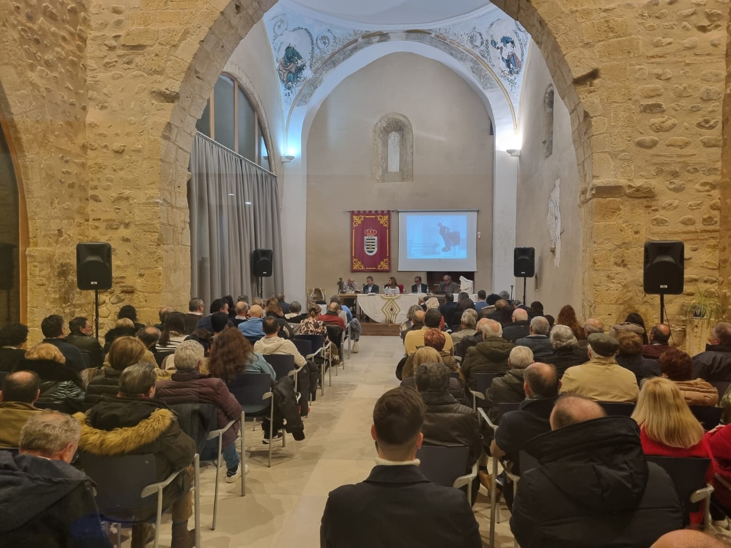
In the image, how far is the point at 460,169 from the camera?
14344mm

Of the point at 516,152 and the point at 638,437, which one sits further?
the point at 516,152

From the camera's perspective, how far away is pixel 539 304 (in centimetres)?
635

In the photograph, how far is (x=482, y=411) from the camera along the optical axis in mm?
3100

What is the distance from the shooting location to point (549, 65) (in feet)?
19.1

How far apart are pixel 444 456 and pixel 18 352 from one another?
9.28 ft

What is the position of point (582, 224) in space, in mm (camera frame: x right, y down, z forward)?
(2291, -524, 5648)

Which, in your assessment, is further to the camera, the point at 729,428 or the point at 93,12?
the point at 93,12

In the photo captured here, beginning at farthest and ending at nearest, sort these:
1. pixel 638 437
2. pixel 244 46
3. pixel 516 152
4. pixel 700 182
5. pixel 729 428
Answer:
pixel 516 152
pixel 244 46
pixel 700 182
pixel 729 428
pixel 638 437

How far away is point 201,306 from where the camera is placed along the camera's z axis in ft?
19.1

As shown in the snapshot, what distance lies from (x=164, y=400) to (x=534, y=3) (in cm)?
500

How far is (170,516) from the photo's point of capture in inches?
120

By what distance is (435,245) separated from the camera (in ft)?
46.3

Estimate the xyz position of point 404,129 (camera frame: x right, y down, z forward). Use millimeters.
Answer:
(1069, -3944, 14625)

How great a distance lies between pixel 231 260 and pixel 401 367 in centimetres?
654

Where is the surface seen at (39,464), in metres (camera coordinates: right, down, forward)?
(-0.94, 0.55, 1.55)

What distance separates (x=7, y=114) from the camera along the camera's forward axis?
193 inches

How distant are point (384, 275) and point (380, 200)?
80.6 inches

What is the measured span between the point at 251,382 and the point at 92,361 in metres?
1.45

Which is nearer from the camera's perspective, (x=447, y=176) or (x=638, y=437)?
(x=638, y=437)

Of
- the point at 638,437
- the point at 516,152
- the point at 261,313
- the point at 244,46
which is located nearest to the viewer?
the point at 638,437

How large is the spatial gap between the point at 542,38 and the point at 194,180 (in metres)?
5.82

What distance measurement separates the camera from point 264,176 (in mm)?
12641
